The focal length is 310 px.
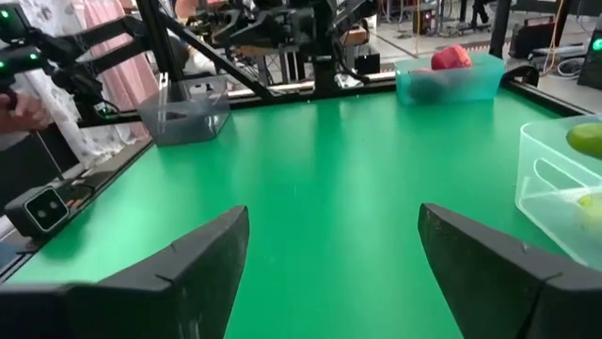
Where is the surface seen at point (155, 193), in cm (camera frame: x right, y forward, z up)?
(-22.2, 47.1, -3.6)

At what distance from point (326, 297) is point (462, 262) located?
20.3cm

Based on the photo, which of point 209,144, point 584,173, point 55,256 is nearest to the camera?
point 584,173

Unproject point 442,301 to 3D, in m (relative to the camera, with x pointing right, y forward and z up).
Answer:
(0.115, 0.242, -0.105)

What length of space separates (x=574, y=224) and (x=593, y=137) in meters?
0.096

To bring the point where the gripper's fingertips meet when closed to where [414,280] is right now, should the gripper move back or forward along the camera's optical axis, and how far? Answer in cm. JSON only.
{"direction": "forward", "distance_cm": 15.4}

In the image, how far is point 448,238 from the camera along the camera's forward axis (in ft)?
0.279

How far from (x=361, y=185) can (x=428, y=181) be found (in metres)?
0.087

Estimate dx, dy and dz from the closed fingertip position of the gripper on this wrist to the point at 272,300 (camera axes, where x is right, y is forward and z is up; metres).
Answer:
(-0.034, 0.160, -0.097)

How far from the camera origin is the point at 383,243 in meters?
0.311

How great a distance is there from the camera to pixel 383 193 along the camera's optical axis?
39.1 cm

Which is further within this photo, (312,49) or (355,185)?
(312,49)

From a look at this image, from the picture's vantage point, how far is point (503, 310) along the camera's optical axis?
0.213ft

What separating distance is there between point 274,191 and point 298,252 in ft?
0.437

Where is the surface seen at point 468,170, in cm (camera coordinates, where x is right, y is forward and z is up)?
(23.1, 40.9, -0.1)

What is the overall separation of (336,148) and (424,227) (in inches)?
16.91

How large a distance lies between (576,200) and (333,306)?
0.219m

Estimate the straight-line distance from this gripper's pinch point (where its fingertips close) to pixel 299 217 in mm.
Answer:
266

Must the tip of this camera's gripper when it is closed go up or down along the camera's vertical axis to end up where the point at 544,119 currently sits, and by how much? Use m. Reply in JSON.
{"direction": "up", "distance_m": 0.105}

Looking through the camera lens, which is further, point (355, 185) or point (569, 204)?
point (355, 185)

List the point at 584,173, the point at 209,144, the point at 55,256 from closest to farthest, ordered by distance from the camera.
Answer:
the point at 584,173 < the point at 55,256 < the point at 209,144

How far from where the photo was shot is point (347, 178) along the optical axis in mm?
435

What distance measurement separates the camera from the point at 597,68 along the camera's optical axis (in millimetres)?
3006

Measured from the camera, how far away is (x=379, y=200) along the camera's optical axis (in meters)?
0.380

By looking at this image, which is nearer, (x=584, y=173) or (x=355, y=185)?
(x=584, y=173)

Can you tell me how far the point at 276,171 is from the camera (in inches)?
18.99

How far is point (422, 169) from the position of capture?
0.428 m
